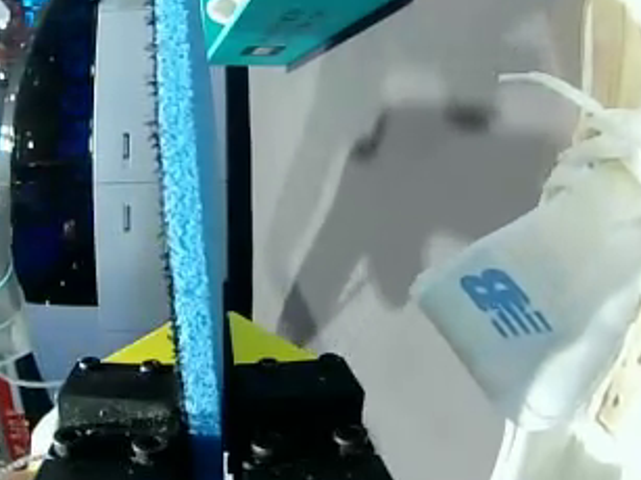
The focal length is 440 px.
point (44, 120) camera depth: 2.21 m
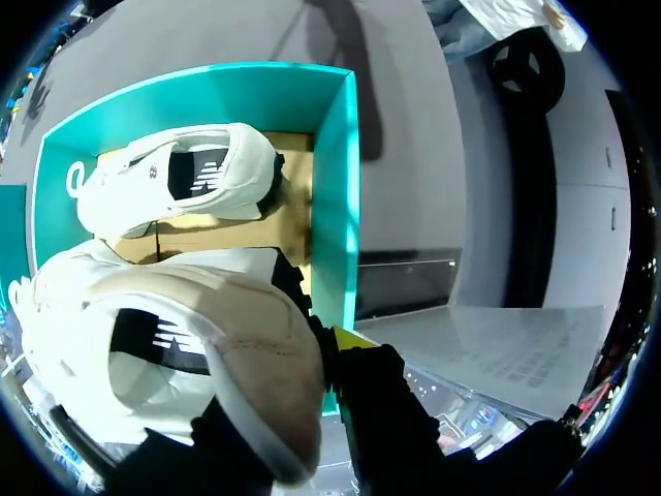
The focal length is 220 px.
point (460, 122) camera depth: 0.31 m
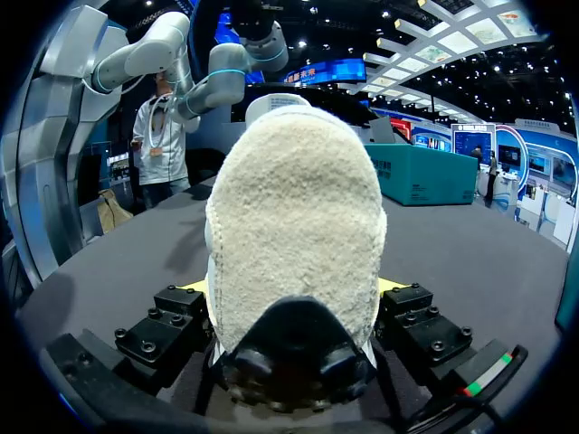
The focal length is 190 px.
point (292, 249) camera depth: 0.06 m
